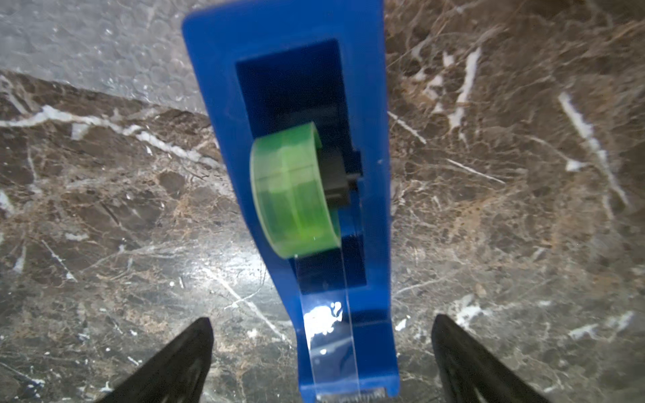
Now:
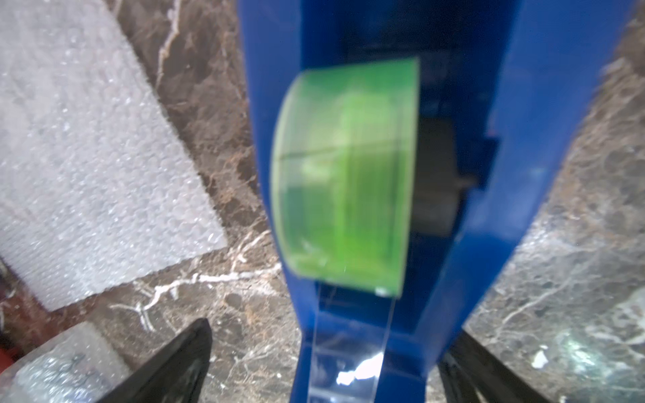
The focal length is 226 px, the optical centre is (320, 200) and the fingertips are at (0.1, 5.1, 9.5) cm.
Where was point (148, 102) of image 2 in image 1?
out of view
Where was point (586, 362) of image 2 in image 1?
[422, 332]
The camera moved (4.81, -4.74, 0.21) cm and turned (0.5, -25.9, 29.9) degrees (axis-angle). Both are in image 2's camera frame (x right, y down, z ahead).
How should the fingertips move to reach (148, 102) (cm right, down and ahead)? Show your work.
In image 1: out of view, so can't triangulate
Estimated depth ≈ 13.0 cm
Right of the camera ≈ -9.9 cm
Down from the camera ≈ -5.2 cm
From the fingertips = (right, down, depth) - fingertips = (-9.9, -5.2, 13.0) - (0.1, 5.1, 9.5) = (-10.0, -10.3, 3.5) cm
Would closing now pinch that exact spot? no
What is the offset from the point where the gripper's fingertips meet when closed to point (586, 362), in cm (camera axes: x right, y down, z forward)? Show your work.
In image 1: (422, 332)
Lens distortion: small, but non-square pixels can throw off triangulation
Estimated depth ≈ 10.9 cm
Right of the camera ≈ 12.8 cm
Down from the camera ≈ 7.3 cm
From the fingertips = (right, down, depth) - fingertips = (12.8, 7.3, 10.9) - (0.1, 5.1, 9.5) = (12.7, 2.2, 1.4) cm
Would closing now pinch that exact spot? no
